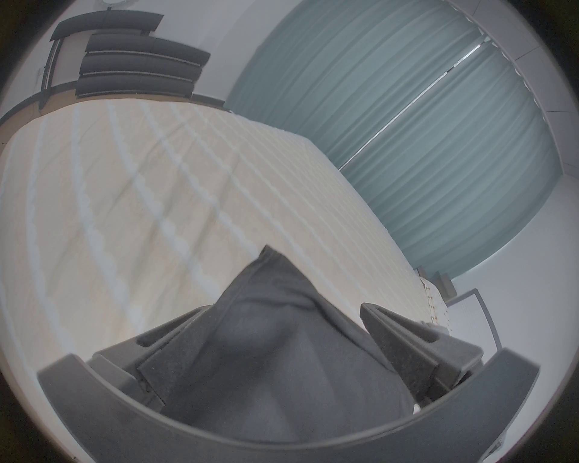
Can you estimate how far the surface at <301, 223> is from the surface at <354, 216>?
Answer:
Straight line: 408 mm.
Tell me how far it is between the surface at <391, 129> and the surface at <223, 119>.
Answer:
Straight line: 1308 mm.
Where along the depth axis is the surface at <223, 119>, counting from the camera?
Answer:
The camera is 393 mm from the surface at <223, 119>.
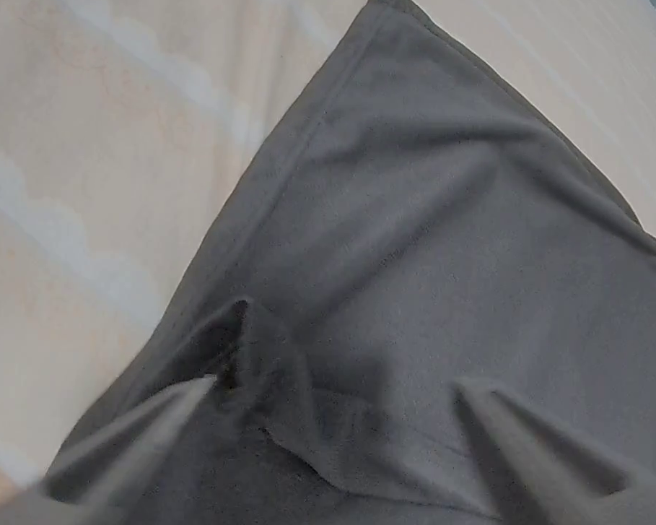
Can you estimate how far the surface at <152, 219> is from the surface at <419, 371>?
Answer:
Straight line: 117 mm.
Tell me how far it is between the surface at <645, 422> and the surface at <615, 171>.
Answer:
Straight line: 207 mm.
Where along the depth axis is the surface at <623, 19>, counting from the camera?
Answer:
The camera is 450 mm from the surface at <623, 19>.
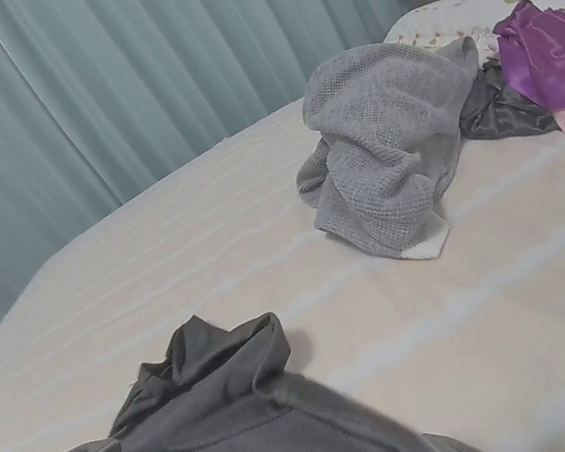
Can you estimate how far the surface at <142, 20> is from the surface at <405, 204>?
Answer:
Straight line: 1387 mm.
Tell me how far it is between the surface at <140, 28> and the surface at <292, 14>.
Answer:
Straight line: 605 mm.
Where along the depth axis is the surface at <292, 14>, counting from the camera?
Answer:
The camera is 1225 mm from the surface at <292, 14>.
